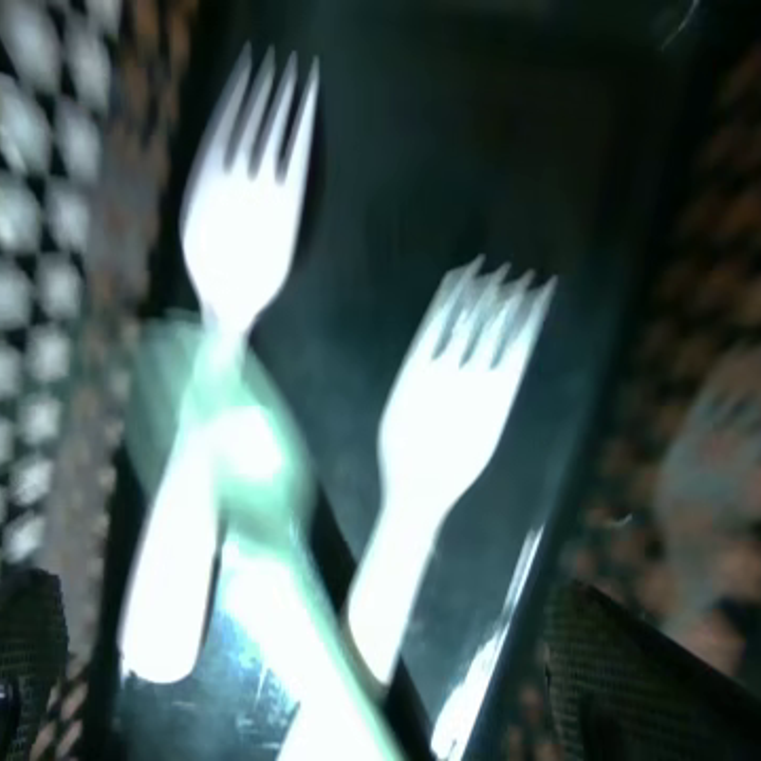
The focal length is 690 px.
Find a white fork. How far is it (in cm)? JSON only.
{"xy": [248, 182], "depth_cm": 15.1}
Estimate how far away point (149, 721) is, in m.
0.195
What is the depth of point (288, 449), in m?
0.171
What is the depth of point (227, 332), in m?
0.163
